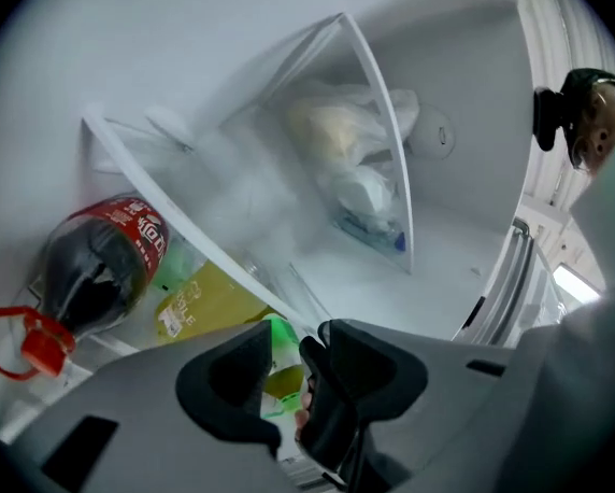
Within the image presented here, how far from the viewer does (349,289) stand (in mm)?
358

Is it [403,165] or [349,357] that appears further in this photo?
[403,165]

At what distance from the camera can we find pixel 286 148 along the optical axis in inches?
13.69

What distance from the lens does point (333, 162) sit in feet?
0.904

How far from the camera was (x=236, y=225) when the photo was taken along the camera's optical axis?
1.207ft

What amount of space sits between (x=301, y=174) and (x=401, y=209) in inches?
10.60

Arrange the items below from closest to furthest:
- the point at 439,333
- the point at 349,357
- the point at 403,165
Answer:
the point at 349,357 → the point at 403,165 → the point at 439,333

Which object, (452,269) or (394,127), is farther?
(452,269)

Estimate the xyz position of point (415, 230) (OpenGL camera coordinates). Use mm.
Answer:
(270, 39, -364)

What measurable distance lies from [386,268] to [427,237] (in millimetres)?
130

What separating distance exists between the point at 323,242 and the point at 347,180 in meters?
0.235

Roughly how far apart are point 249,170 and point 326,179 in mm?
172

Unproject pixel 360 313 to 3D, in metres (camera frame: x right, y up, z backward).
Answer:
(0.109, -0.138, -0.311)

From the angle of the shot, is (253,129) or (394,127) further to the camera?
(253,129)

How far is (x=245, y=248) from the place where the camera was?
404mm

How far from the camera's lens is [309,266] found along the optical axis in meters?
0.456

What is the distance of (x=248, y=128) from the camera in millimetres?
290

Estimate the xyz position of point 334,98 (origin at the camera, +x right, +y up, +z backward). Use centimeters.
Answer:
(4.8, 25.5, -22.1)

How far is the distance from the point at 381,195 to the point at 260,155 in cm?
26.8

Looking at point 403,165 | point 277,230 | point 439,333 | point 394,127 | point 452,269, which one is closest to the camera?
point 394,127

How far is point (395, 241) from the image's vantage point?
32.8 cm

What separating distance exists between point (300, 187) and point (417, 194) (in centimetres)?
32.7

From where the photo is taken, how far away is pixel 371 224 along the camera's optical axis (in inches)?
13.27
